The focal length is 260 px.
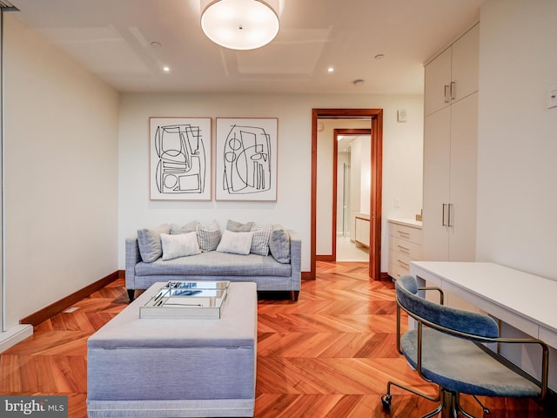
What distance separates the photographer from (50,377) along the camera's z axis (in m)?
1.63

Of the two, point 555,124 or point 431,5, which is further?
point 431,5

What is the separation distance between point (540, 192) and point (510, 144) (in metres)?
0.36

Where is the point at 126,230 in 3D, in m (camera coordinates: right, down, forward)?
(-2.12, 0.30, 3.61)

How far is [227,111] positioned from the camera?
3.56 metres

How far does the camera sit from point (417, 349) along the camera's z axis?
110 centimetres

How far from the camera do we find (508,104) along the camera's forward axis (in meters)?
1.65

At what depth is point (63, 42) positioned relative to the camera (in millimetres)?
2391

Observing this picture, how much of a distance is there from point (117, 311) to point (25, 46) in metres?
2.50

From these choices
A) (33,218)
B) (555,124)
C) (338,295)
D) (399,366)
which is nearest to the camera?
(555,124)

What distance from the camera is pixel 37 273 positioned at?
2316 millimetres

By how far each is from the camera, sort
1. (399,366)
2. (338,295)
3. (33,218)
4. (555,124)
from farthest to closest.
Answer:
(338,295) > (33,218) > (399,366) > (555,124)

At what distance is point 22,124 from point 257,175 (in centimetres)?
233

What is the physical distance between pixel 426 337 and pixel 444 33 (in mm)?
2450

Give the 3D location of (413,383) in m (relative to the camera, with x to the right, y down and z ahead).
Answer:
(0.85, 1.09, 1.62)

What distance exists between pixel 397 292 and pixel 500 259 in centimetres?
102

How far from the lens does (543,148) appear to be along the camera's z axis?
145 cm

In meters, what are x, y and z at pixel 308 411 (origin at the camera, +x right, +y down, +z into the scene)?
(0.16, 1.10, 1.40)

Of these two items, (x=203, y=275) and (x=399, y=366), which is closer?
(x=399, y=366)

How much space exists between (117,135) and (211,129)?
4.24 ft

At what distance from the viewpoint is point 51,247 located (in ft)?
8.09

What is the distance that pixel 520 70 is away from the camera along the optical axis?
5.17ft
